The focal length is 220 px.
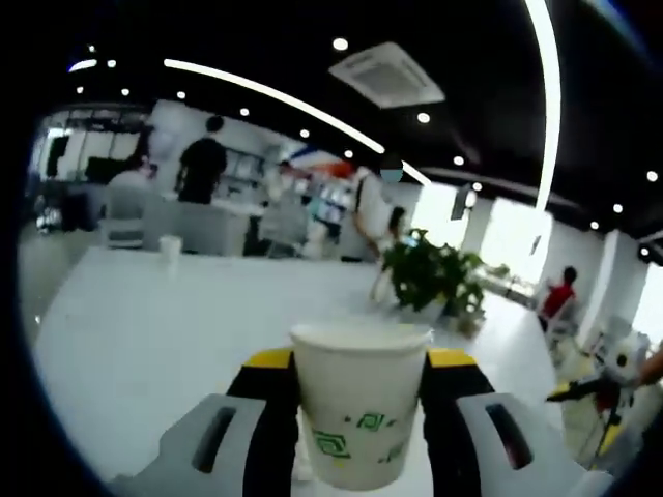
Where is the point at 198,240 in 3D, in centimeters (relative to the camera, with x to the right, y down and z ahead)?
(-74.4, -6.4, 86.4)

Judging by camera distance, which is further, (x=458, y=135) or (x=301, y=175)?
(x=301, y=175)

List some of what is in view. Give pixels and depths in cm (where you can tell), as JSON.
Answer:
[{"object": "upright white paper cup", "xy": [359, 399], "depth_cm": 7.2}, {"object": "table", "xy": [155, 331]}]

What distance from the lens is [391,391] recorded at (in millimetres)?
74

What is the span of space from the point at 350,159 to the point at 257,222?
386.5 cm

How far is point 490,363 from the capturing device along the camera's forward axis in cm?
51.7

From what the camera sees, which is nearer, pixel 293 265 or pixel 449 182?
pixel 293 265

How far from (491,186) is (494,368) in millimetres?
5305

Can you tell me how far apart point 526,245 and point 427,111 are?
3625mm

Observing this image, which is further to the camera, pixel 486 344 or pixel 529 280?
pixel 529 280

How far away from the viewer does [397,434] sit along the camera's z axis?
7.6cm

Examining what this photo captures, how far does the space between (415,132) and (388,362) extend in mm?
4219

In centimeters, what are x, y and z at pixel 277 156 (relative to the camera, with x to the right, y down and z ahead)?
(-179.1, -226.2, 456.8)

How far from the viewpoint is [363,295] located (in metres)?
0.848

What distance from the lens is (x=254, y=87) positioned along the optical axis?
2.272 metres

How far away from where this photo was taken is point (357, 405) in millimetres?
72

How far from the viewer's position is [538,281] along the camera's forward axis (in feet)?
11.845

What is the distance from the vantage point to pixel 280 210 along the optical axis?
2.294 metres
